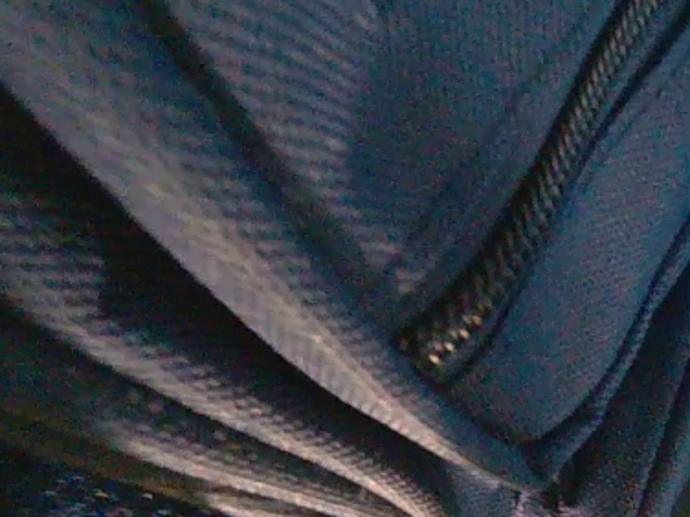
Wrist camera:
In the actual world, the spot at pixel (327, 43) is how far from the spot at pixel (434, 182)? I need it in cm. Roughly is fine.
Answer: About 2 cm
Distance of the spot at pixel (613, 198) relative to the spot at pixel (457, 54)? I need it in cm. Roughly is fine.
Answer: About 4 cm
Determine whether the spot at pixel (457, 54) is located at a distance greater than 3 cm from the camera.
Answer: Yes
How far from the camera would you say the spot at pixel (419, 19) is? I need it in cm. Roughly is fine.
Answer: About 6 cm
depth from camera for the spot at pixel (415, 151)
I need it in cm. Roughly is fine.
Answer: About 7 cm
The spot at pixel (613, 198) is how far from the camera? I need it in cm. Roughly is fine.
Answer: About 9 cm
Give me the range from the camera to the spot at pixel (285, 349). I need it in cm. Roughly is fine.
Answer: About 6 cm
